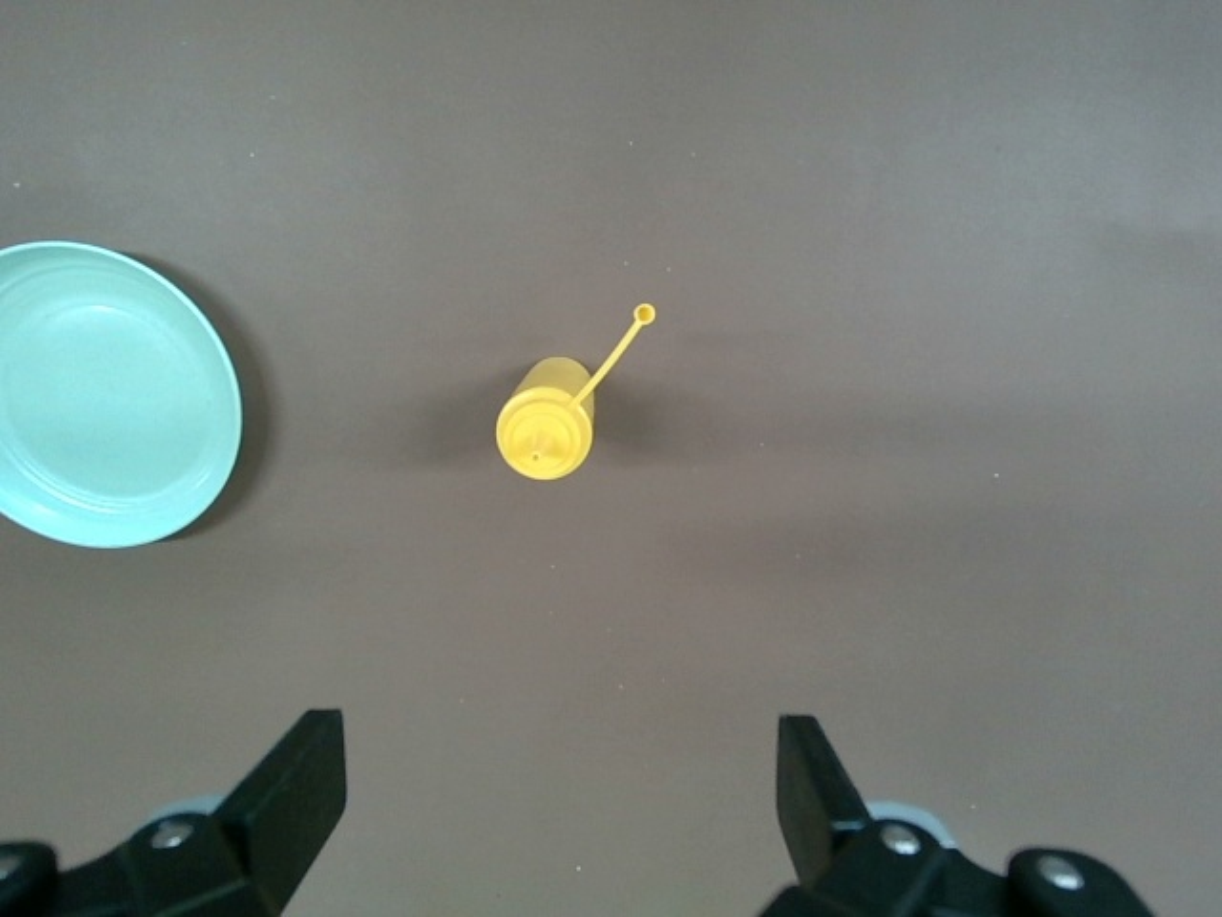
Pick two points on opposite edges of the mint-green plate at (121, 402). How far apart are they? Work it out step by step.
Real size ≈ 19.2 cm
Opposite edges: (120, 256), (120, 545)
Size in the image = 545 - 256 = 289 px
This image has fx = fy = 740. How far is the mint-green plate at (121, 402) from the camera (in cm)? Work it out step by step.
Distance = focal length × real size / size in the image = 740 × 19.2 / 289 = 49.2 cm
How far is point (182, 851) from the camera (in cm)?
10.2
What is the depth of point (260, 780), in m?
0.121
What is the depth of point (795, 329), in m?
0.498
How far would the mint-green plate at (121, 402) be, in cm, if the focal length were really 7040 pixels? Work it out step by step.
Distance = focal length × real size / size in the image = 7040 × 19.2 / 289 = 467.7 cm
